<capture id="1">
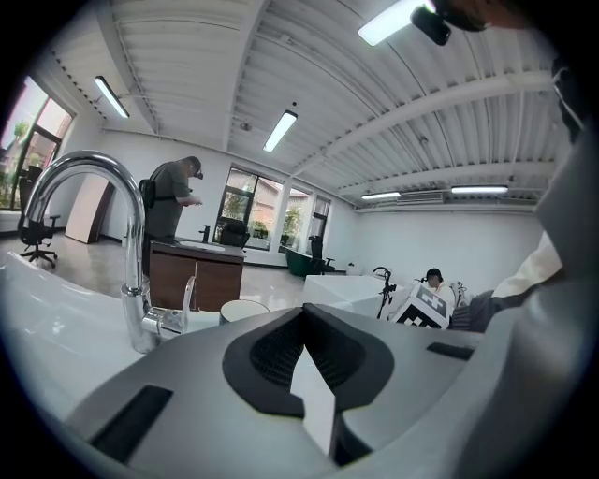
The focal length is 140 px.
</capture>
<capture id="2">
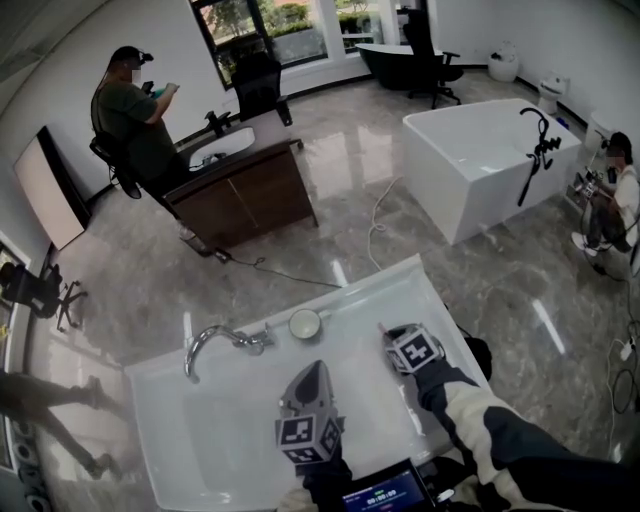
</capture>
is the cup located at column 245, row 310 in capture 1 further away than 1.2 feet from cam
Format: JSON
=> {"estimate": false}
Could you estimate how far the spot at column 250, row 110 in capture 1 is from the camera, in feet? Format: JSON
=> {"estimate_ft": 5.4}
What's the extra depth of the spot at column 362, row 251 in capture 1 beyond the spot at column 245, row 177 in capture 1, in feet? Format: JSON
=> {"estimate_ft": 4.4}
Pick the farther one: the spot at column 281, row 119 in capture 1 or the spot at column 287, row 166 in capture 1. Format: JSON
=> {"estimate": "spot at column 287, row 166 in capture 1"}
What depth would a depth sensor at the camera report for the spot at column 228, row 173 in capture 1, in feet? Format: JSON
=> {"estimate_ft": 9.6}
